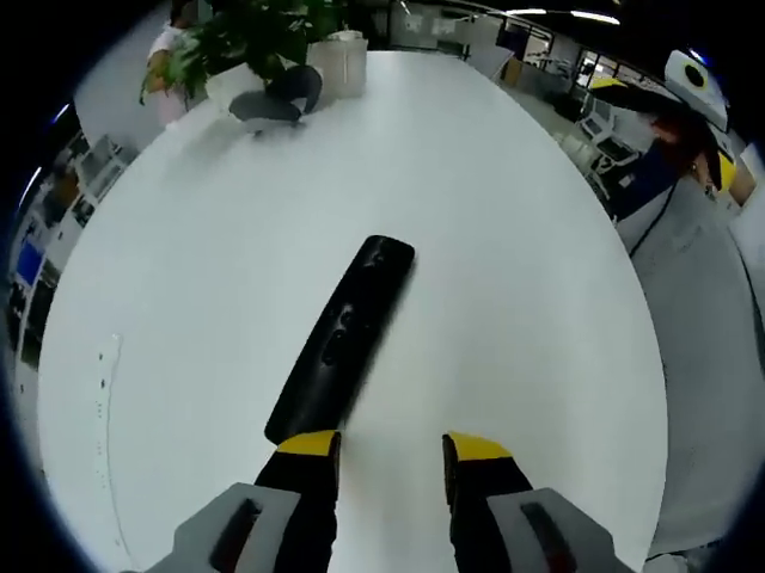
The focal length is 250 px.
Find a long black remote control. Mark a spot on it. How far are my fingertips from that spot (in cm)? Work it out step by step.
Where the fingertips would meet: pixel (390, 405), depth ≈ 12.4 cm
Long black remote control: pixel (314, 402), depth ≈ 12.9 cm
Ahead = object depth - fingertip depth = 12.9 - 12.4 = 0.5 cm
Right of the fingertips ≈ -4.2 cm
Down from the fingertips ≈ 0.2 cm
Distance = √(ahead² + right² + down²) = √(0.5² + (-4.2)² + 0.2²) = 4.2 cm
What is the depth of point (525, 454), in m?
0.13
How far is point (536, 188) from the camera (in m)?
0.25
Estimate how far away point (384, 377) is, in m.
0.15
